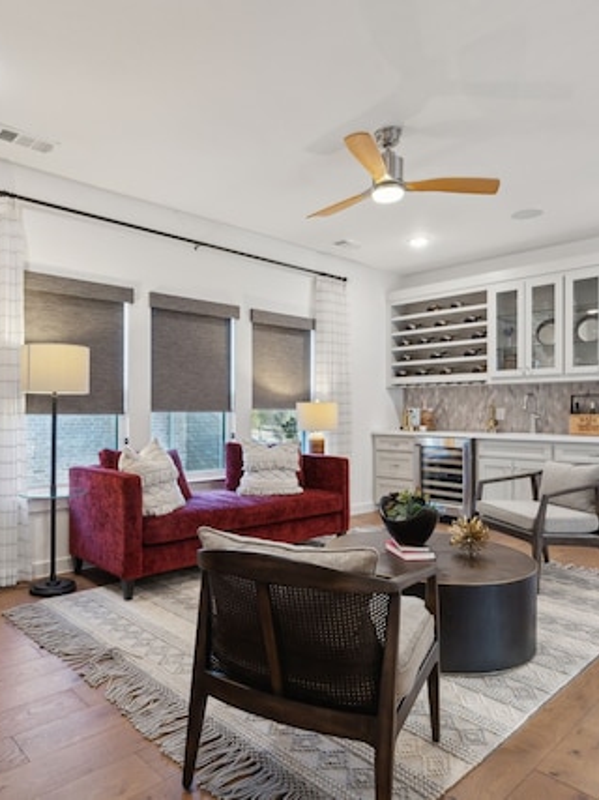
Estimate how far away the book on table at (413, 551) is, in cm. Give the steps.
Opposite edges: (385, 547), (435, 557)
True size ≈ 23.9 cm
Size in the image = √((435 − 385)² + (557 − 547)²) = 51 px
Focal length ≈ 590 px
Depth = focal length × true size / size in the image = 590 × 23.9 / 51 = 276.5 cm
